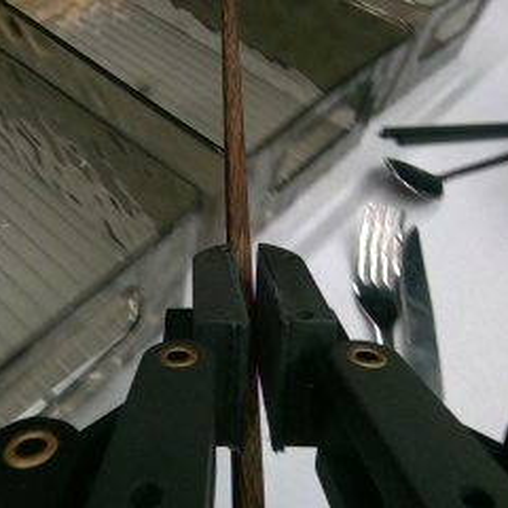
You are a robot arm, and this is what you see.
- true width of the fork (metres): 0.02
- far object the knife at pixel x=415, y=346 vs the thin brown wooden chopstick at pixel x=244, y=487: knife
